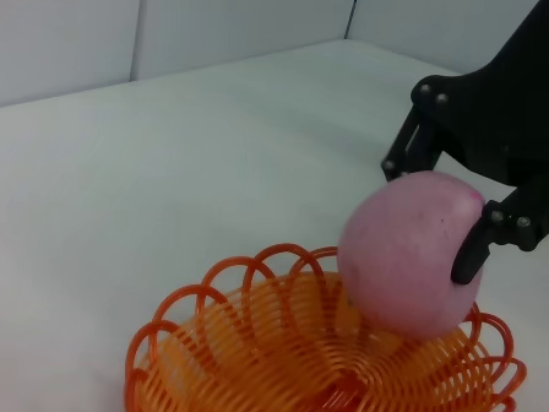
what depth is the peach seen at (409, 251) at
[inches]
11.0 inches
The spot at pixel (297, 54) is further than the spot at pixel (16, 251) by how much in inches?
17.1 inches
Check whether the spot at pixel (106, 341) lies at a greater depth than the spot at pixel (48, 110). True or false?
False
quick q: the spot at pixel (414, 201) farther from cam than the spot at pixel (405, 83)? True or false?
False
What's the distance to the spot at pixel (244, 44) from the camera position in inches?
28.5 inches
